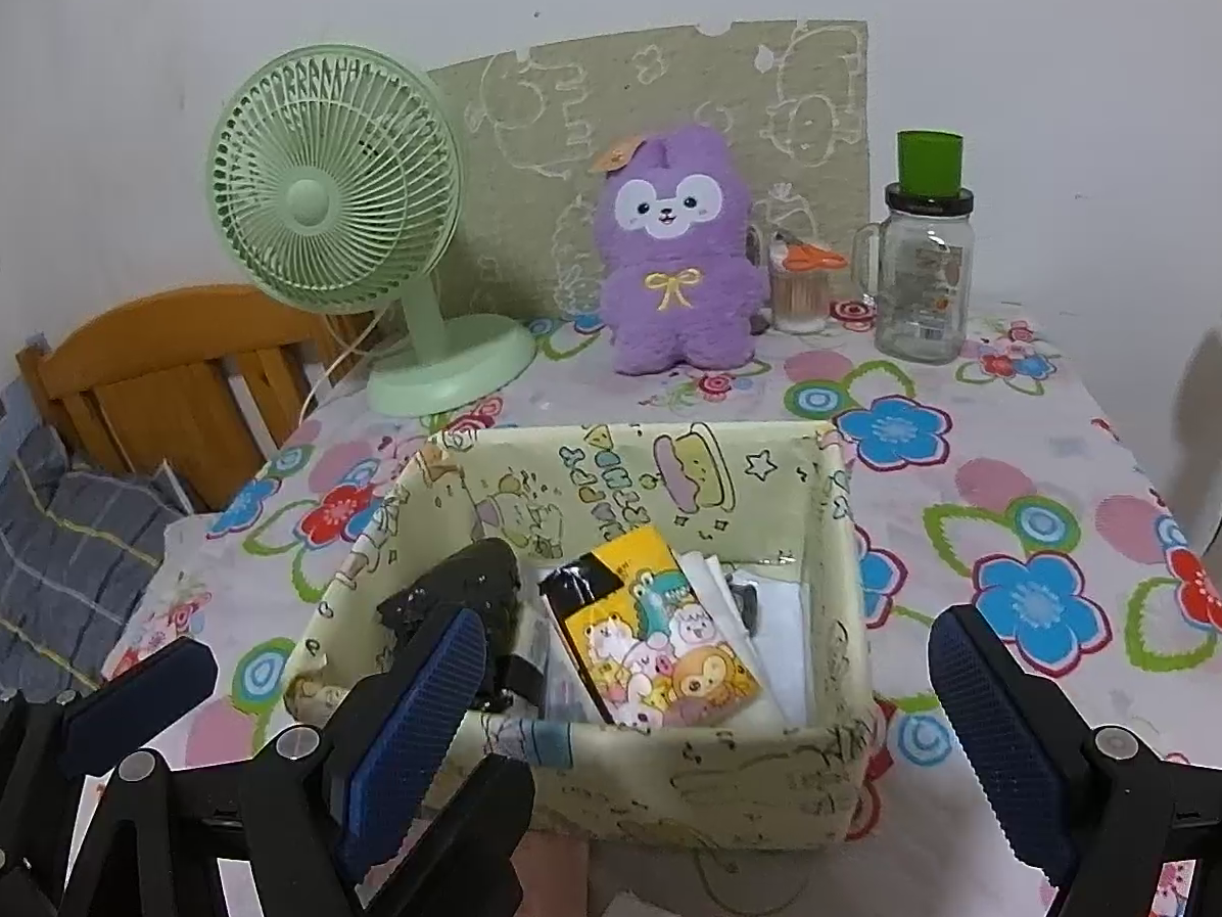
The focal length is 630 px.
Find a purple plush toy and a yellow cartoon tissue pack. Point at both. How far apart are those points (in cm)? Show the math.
Purple plush toy: at (673, 258), depth ≈ 48.8 cm
Yellow cartoon tissue pack: at (660, 631), depth ≈ 20.5 cm
Gap across the image ≈ 21.0 cm
Depth gap = 48.8 − 20.5 = 28.3 cm
Total distance = √(gap across the image² + depth gap²) = √(21.0² + 28.3²) = 35.2 cm
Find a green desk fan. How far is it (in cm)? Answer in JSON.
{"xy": [341, 191], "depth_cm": 35.7}
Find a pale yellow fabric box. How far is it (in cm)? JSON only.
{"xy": [710, 783], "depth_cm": 16.1}
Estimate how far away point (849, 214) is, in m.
0.574
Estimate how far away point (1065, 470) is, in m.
0.371
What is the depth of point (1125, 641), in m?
0.258
